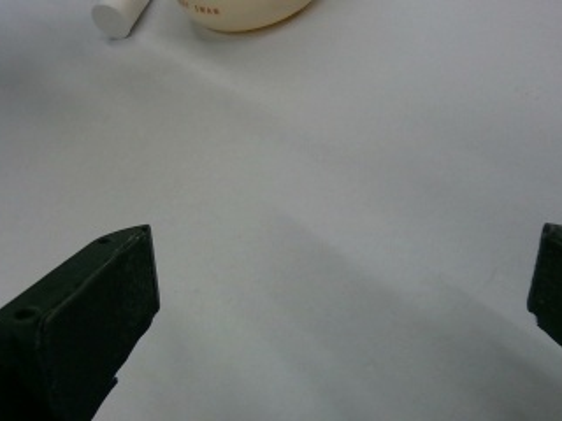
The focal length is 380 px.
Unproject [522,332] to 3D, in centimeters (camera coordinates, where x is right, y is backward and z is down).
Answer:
(7.4, -11.1, 3.7)

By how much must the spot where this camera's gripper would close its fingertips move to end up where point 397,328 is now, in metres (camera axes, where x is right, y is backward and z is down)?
(0.022, -0.010, 0.032)

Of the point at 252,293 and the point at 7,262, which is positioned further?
the point at 7,262

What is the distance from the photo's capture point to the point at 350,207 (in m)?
0.151

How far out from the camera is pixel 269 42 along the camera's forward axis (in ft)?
0.743

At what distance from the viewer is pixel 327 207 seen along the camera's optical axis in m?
0.154

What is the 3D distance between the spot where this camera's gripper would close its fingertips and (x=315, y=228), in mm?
38

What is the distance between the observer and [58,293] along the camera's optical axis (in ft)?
0.215

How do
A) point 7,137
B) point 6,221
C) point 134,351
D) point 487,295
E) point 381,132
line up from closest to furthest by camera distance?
point 487,295 → point 134,351 → point 381,132 → point 6,221 → point 7,137

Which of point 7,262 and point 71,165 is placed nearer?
point 7,262

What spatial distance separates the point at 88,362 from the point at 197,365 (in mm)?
70

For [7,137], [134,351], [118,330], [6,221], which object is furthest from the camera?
[7,137]

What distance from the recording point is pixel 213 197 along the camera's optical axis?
0.172 m

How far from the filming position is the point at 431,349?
11.6 centimetres

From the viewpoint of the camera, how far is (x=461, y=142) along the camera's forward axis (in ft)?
0.505

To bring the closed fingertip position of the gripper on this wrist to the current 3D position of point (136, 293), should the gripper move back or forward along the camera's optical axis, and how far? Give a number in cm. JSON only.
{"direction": "back", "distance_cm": 2.8}

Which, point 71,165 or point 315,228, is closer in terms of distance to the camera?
point 315,228

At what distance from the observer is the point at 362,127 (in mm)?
172

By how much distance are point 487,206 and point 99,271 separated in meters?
0.128

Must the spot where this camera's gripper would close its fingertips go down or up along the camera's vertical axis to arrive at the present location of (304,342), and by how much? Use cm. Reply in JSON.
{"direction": "down", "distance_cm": 3.8}

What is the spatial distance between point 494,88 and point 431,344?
0.119 m

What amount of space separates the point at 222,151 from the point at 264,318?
8.7 centimetres

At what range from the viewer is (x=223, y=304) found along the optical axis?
0.143 m

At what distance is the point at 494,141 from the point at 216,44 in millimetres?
172

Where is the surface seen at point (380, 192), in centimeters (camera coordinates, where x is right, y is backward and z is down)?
(4.0, -15.1, -0.7)

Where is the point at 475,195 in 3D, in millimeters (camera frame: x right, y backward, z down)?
(74, -139, -6)
